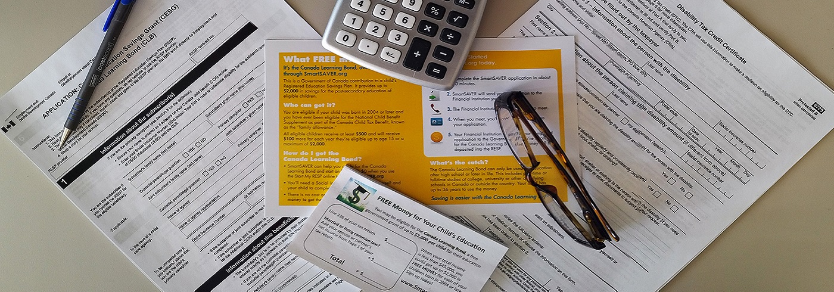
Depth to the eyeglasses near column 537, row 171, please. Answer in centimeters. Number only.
37.6

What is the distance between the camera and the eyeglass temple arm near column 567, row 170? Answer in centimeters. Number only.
36.7

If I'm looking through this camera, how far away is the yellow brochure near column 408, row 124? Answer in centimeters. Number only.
37.7

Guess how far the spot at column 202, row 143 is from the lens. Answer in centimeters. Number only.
38.0

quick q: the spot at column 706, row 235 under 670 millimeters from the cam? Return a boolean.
true

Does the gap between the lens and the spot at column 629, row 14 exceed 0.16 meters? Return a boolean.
true

